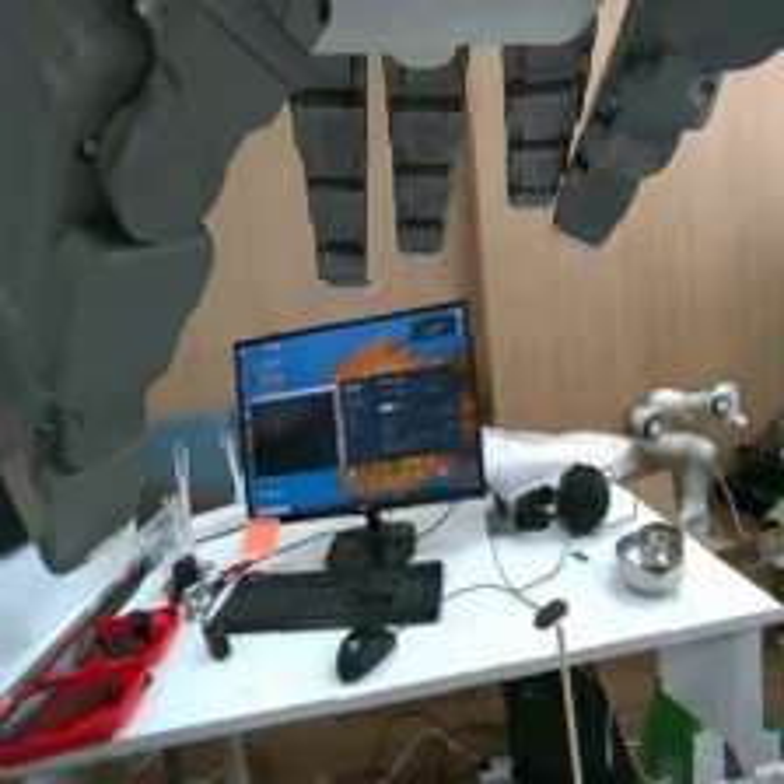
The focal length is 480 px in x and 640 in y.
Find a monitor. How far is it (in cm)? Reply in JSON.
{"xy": [369, 418], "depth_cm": 107.1}
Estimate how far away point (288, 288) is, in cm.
267.8
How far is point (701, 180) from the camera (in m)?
2.594
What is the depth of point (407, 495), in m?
1.058
